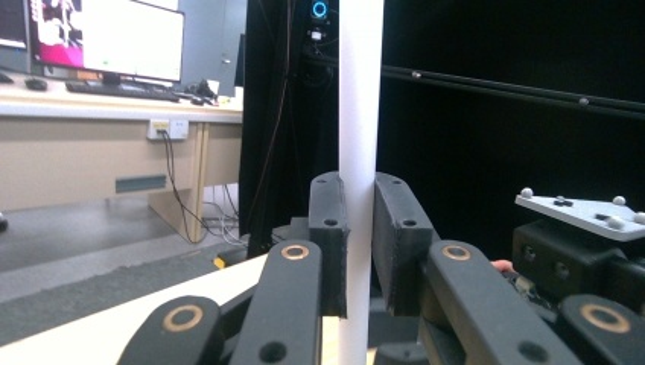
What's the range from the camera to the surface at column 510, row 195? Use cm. 100.4 centimeters.
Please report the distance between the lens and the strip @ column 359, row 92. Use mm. It's about 100 millimeters away.
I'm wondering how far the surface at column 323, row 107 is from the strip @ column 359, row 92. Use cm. About 145.7 centimeters, straight-line.
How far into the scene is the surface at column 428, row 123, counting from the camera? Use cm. Roughly 115.6 centimeters from the viewpoint.
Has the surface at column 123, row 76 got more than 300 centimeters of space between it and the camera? no
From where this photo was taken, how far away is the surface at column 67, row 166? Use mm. Roughly 1237 millimeters from the viewpoint.
